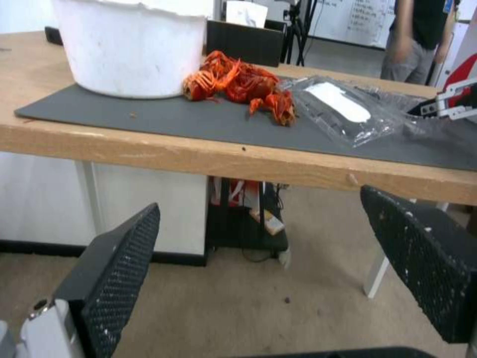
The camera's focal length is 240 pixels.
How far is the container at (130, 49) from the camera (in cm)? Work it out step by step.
Real size ≈ 18.6 cm
Opposite edges: (65, 49), (202, 49)
Size in the image = 202 - 65 = 137 px
Distance from the camera = focal length * real size / size in the image = 240 * 18.6 / 137 = 32.6 cm
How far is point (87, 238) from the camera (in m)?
1.132
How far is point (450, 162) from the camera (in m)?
0.307
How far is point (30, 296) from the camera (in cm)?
99.2
